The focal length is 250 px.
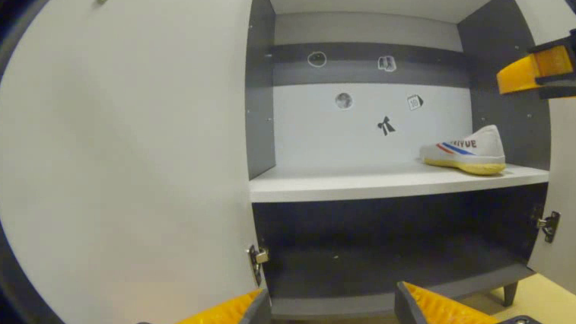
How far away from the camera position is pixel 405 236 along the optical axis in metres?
0.524

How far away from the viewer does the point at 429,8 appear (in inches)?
18.47

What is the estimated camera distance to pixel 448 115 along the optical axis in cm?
54.5

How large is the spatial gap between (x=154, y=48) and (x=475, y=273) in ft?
1.837

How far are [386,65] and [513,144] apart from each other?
0.386 meters

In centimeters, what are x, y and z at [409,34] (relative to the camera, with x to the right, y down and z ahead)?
(31.9, -41.4, 53.0)

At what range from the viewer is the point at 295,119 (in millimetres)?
595

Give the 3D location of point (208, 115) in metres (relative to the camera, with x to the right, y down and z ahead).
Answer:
(-0.081, -0.052, 0.231)

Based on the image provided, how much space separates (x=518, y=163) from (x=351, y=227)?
442mm

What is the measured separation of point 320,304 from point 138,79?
40.0cm

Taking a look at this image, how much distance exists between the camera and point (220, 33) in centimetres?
23.5

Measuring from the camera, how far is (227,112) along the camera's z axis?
0.914ft

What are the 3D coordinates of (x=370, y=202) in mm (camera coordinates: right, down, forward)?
(203, 115, 568)

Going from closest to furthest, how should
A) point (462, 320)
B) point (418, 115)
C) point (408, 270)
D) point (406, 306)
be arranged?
point (462, 320), point (406, 306), point (408, 270), point (418, 115)

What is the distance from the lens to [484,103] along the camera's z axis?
1.489 feet

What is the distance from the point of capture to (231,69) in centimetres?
28.6

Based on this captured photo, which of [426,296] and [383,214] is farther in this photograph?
[383,214]

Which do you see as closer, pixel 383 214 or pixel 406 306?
pixel 406 306

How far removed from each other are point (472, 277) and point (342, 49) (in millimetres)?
658

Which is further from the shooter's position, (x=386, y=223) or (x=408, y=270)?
(x=386, y=223)

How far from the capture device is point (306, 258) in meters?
0.488

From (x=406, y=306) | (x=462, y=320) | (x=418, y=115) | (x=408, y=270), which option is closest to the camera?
(x=462, y=320)

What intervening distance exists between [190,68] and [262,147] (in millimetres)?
315
